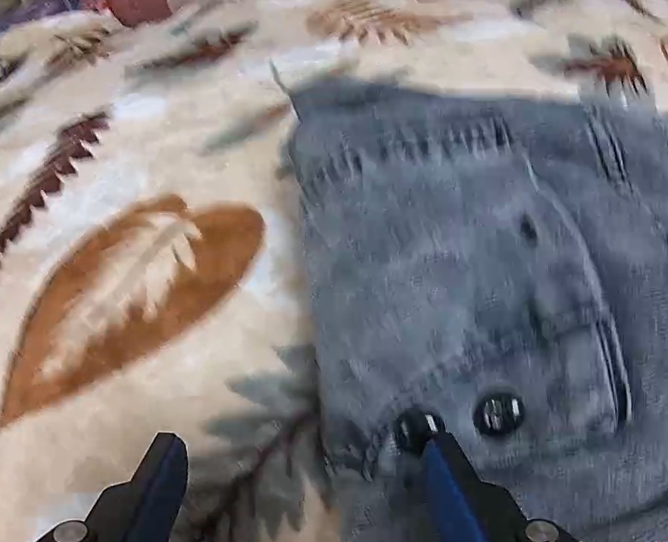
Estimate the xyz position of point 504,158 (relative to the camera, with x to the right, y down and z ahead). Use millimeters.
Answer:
(66, -45, 169)

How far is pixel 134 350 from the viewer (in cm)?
18.2

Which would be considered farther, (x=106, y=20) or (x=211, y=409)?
(x=106, y=20)

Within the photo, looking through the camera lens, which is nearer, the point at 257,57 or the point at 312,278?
the point at 312,278

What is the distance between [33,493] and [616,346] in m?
0.22

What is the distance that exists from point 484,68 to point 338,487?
328mm

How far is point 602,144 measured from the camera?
6.52 inches

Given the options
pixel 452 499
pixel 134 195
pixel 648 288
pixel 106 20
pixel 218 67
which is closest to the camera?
pixel 452 499

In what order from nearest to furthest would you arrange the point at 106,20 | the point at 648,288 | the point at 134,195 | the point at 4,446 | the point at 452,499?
the point at 452,499 < the point at 648,288 < the point at 4,446 < the point at 134,195 < the point at 106,20

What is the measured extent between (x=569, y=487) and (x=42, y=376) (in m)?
0.21

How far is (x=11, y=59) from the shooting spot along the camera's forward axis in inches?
19.67

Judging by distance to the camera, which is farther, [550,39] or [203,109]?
[550,39]

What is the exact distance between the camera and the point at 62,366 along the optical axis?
0.594 feet

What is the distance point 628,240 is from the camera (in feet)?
0.43

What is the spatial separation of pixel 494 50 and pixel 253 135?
0.23 metres

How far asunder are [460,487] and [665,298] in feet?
0.30

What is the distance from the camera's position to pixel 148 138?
311 mm

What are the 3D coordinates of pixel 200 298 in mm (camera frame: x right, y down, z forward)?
(-59, 12, 199)

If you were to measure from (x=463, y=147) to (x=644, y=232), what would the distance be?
3.00 inches

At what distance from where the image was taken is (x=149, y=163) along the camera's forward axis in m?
0.29

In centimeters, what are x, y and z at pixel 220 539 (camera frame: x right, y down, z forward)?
(-3.9, 9.3, 13.9)

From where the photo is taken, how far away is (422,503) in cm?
11.6

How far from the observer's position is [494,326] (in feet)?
0.44
